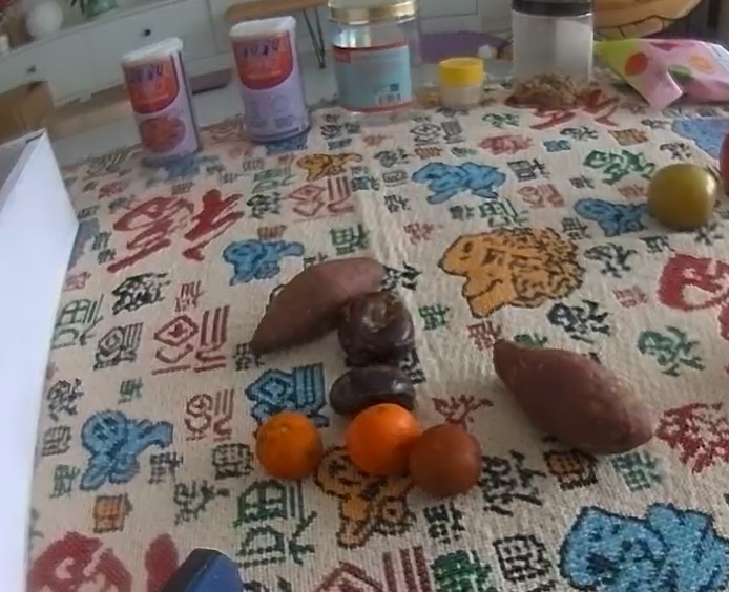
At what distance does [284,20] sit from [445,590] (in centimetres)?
53.5

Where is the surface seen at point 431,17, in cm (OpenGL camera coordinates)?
(25.3, 128.8, -279.3)

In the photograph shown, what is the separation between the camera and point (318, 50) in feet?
8.95

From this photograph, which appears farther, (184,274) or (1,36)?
(1,36)

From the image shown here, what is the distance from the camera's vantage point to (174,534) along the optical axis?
286mm

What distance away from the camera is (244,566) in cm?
26.7

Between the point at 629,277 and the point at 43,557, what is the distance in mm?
381

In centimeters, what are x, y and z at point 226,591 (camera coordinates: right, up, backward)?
(-2.8, -5.4, -11.1)

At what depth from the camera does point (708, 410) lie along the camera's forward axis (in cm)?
29.2

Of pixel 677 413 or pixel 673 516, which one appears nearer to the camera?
pixel 673 516

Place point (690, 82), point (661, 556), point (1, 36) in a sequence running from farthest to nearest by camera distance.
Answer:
point (1, 36)
point (690, 82)
point (661, 556)

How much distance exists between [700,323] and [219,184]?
0.42m

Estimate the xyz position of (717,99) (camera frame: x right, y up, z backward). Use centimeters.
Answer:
(37.1, 22.7, -60.9)

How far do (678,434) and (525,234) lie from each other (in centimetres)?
20.0

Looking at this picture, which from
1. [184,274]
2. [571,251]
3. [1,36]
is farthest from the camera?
[1,36]

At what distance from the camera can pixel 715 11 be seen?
2.22 metres

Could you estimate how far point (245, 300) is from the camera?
0.43 meters

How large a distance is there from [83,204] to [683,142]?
0.59 m

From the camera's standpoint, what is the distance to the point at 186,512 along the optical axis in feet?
0.97

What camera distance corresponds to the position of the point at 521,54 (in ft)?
2.09

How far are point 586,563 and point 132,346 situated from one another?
30.6 centimetres

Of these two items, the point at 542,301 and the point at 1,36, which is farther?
the point at 1,36

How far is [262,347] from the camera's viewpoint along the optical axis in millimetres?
369
